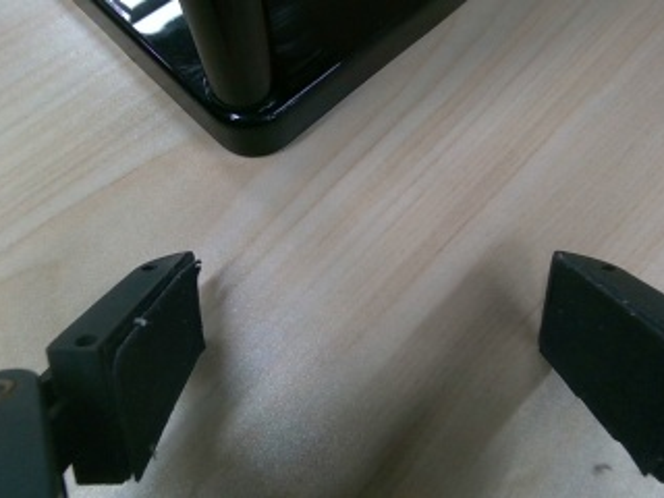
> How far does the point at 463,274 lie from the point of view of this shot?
The depth is 10.9 centimeters.
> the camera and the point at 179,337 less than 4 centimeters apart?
no
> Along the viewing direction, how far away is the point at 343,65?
Estimated at 11.5 centimeters.
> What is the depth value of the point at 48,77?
Around 12.6 centimeters.
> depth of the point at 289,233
Roughly 11.2 centimeters from the viewpoint.
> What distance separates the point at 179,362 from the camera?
That's 7.9 centimeters.
